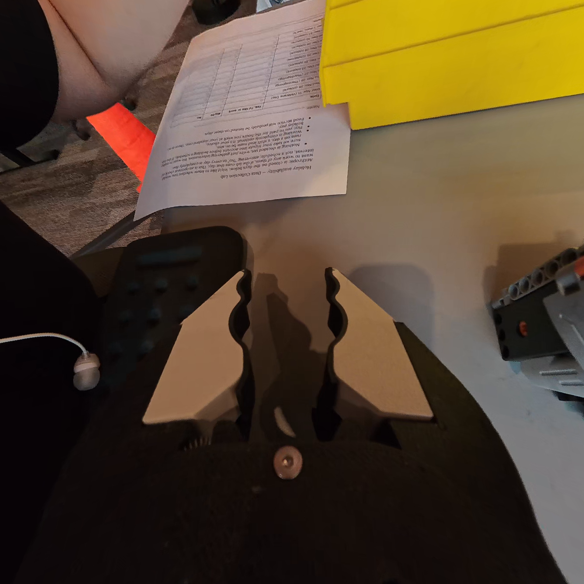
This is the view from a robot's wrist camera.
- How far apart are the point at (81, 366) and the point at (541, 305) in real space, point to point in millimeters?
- 226 mm
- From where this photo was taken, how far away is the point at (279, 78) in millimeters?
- 243 mm
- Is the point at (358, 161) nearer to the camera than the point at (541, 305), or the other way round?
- the point at (541, 305)
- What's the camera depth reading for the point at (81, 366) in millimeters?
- 142 mm
